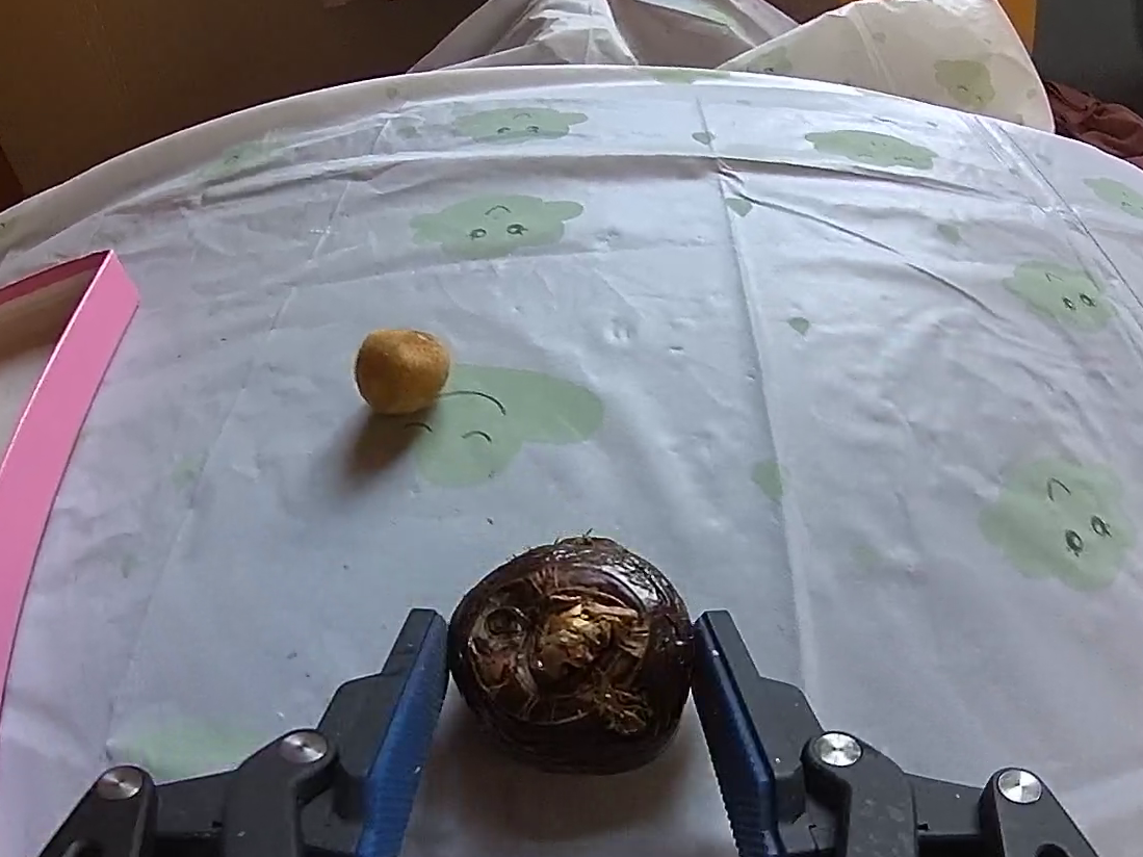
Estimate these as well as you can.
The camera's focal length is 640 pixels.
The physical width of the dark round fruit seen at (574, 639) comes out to 4.3 centimeters.
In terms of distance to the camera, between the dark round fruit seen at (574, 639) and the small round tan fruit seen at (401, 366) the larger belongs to the small round tan fruit.
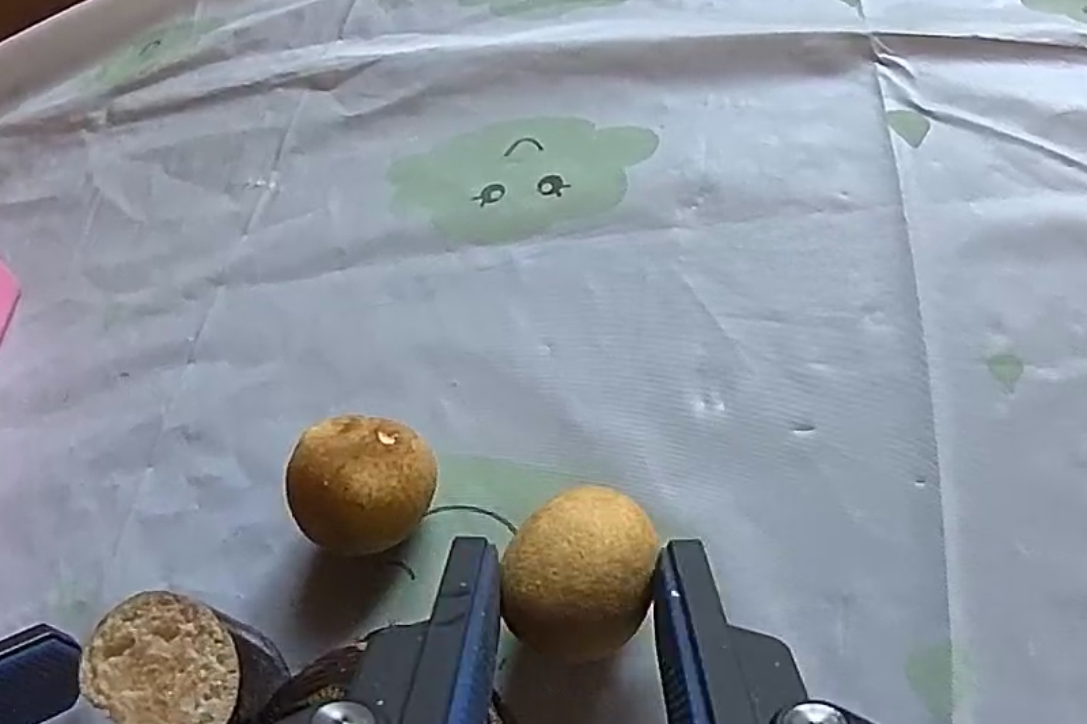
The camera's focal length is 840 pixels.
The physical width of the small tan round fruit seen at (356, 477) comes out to 2.6 centimeters.
